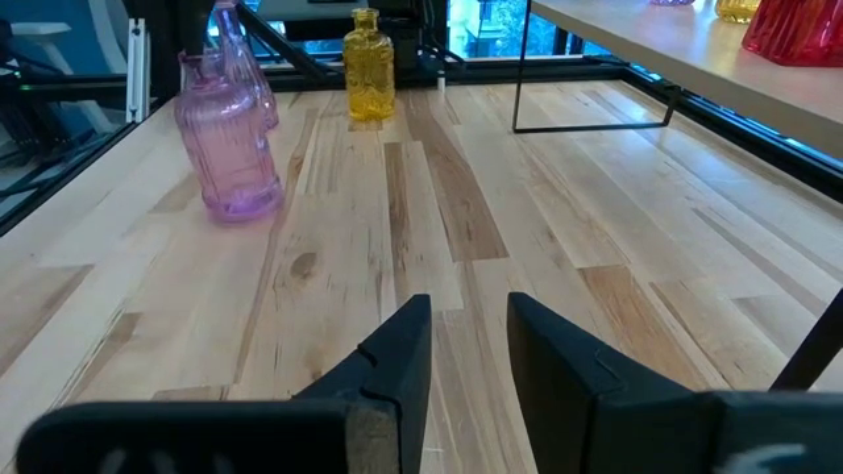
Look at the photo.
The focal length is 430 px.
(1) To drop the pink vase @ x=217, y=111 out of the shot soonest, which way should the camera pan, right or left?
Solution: right
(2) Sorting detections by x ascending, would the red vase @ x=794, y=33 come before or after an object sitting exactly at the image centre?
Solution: after
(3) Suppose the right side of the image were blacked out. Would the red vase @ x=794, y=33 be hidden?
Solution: yes
